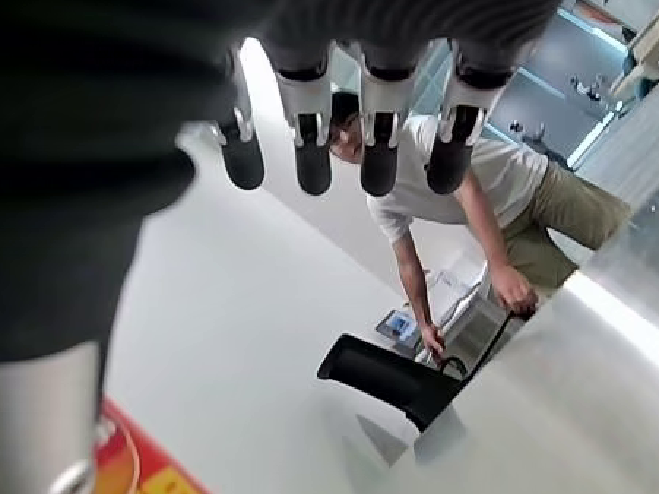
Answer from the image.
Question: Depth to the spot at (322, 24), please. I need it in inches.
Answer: 3.3 in

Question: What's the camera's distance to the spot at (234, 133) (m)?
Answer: 0.172 m

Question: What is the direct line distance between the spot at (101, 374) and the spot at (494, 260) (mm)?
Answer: 1267 mm

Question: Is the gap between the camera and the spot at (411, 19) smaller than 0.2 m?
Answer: yep

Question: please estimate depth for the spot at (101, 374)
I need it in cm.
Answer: 6.7 cm

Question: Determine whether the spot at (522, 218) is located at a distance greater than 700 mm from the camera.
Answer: yep

